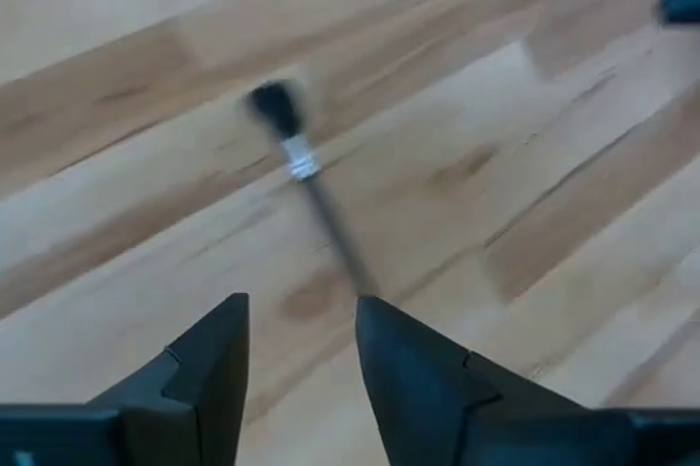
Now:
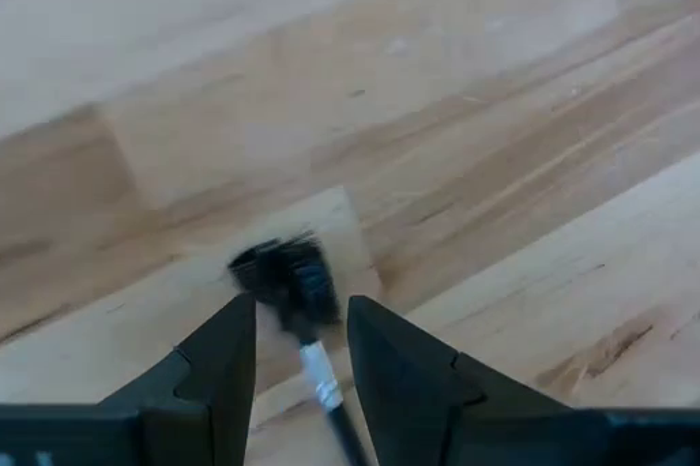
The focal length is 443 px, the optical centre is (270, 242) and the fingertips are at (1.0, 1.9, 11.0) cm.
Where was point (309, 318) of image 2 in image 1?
[287, 129]
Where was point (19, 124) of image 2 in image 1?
[138, 27]
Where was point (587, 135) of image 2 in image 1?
[429, 39]
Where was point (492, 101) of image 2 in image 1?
[378, 19]
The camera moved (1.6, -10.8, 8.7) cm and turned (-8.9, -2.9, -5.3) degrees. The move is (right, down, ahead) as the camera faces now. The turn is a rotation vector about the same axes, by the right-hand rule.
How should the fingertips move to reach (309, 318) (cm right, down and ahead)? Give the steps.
In image 1: (287, 129)
Lens distortion: small
Corrected for the turn = (287, 129) rotated by (8.9, 2.9, 5.3) degrees = (325, 55)
Disparity in y = 55 − 318 = -263 px
Pixels from centre = 55 − 242 = -187 px
Depth = (focal length × move down − pixels from centre × move ahead) / disparity = (443 × (-10.8) − (-187) × 8.7) / (-263) = (-4784.4 − (-1626.9)) / (-263) = -3157.5 / (-263) = 12.0 cm
Right of the camera = (x − centre x) × depth / focal length = (309 − 270) × 12.0 / 443 = 1.1 cm
Down from the camera = (y − centre y) × depth / focal length = (318 − 242) × 12.0 / 443 = 2.1 cm
Offset = (right, down, depth) − fingertips = (1.1, 2.1, 12.0) − (1.0, 1.9, 11.0) = (0.1, 0.2, 1.0) cm
Would the fingertips close on that exact spot? maybe
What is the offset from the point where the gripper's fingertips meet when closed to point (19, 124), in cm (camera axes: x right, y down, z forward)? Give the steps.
In image 1: (138, 27)
Lens distortion: small
Corrected for the turn = (138, 27) rotated by (8.9, 2.9, 5.3) degrees = (176, -74)
Disparity in y = -74 − 124 = -198 px
Pixels from centre = -74 − 242 = -316 px
Depth = (focal length × move down − pixels from centre × move ahead) / disparity = (443 × (-10.8) − (-316) × 8.7) / (-198) = (-4784.4 − (-2749.2)) / (-198) = -2035.2 / (-198) = 10.3 cm
Right of the camera = (x − centre x) × depth / focal length = (19 − 270) × 10.3 / 443 = -5.8 cm
Down from the camera = (y − centre y) × depth / focal length = (124 − 242) × 10.3 / 443 = -2.7 cm
Offset = (right, down, depth) − fingertips = (-5.8, -2.7, 10.3) − (1.0, 1.9, 11.0) = (-6.8, -4.6, -0.7) cm
Would the fingertips close on that exact spot? no
